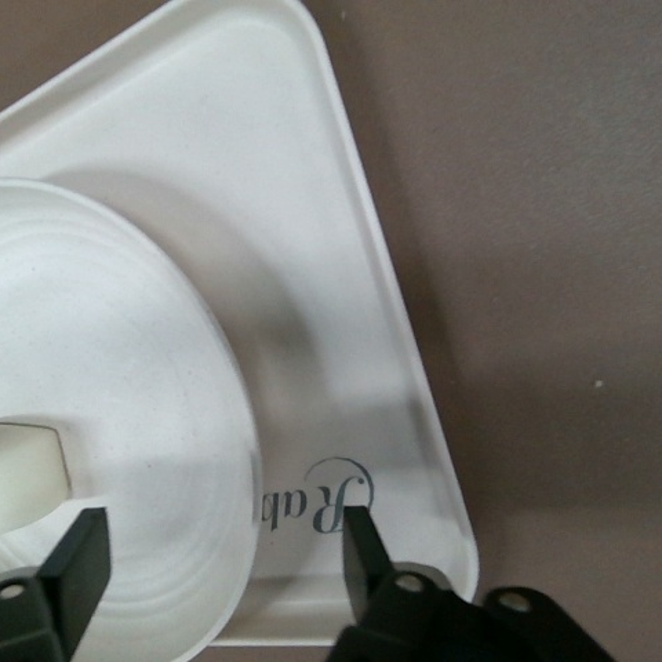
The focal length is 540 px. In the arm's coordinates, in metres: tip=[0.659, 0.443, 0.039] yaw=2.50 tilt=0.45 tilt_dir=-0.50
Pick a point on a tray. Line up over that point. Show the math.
Tray: at (203, 124)
Going straight down, the gripper lands at: (274, 476)
Offset right in the picture ≈ -0.024 m
Offset up in the picture ≈ 0.127 m
Picture right, in the arm's axes = (cos(yaw), sin(yaw)) = (cos(2.50), sin(2.50)) = (-0.801, 0.598)
Picture up, in the arm's axes = (-sin(yaw), cos(yaw)) = (-0.598, -0.801)
Move = offset right * picture right + offset up * picture up = -0.024 * (-0.801, 0.598) + 0.127 * (-0.598, -0.801) = (-0.057, -0.116) m
New position = tip + move = (0.659, 0.443) + (-0.057, -0.116) = (0.602, 0.327) m
Length of the move = sqrt((-0.057)^2 + (-0.116)^2) = 0.129 m
Lined up to begin with (within 0.02 m)? 0.129 >= 0.02, so no
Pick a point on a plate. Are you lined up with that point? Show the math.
Plate: at (25, 306)
Going straight down, the gripper lands at: (274, 476)
Offset right in the picture ≈ -0.113 m
Offset up in the picture ≈ 0.061 m
Picture right, in the arm's axes = (cos(yaw), sin(yaw)) = (cos(2.50), sin(2.50)) = (-0.801, 0.598)
Picture up, in the arm's axes = (-sin(yaw), cos(yaw)) = (-0.598, -0.801)
Move = offset right * picture right + offset up * picture up = -0.113 * (-0.801, 0.598) + 0.061 * (-0.598, -0.801) = (0.054, -0.116) m
New position = tip + move = (0.659, 0.443) + (0.054, -0.116) = (0.713, 0.327) m
Length of the move = sqrt(0.054^2 + (-0.116)^2) = 0.128 m
Lined up (within 0.02 m)? 0.128 >= 0.02, so no
